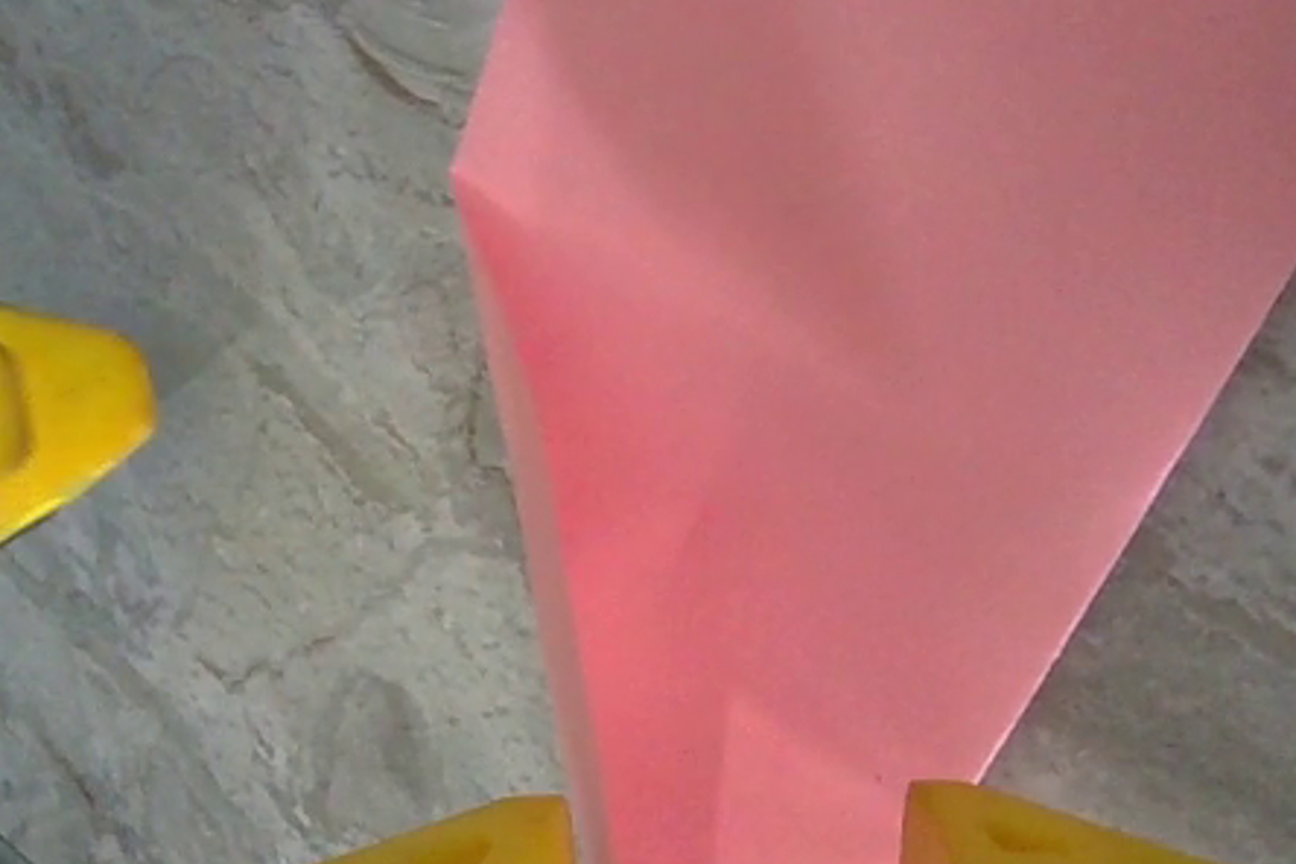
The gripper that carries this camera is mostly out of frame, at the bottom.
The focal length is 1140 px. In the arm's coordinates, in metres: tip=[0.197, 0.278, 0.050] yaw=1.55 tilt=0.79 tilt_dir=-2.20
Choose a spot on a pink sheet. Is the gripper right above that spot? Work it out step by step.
Pink sheet: at (947, 59)
Where the gripper would land: (940, 742)
Gap right in the image: about 0.003 m
Gap up in the image: about 0.070 m
Image right, in the arm's axes = (cos(yaw), sin(yaw)) = (cos(1.55), sin(1.55)) = (0.021, 1.000)
Image up, in the arm's axes = (-sin(yaw), cos(yaw)) = (-1.000, 0.021)
Move = gap right * image right + gap up * image up = 0.003 * (0.021, 1.000) + 0.070 * (-1.000, 0.021) = (-0.070, 0.004) m
New position = tip + move = (0.197, 0.278) + (-0.070, 0.004) = (0.127, 0.282) m
Distance to move = sqrt((-0.070)^2 + 0.004^2) = 0.070 m
Lined up (within 0.02 m)? 0.070 >= 0.02, so no
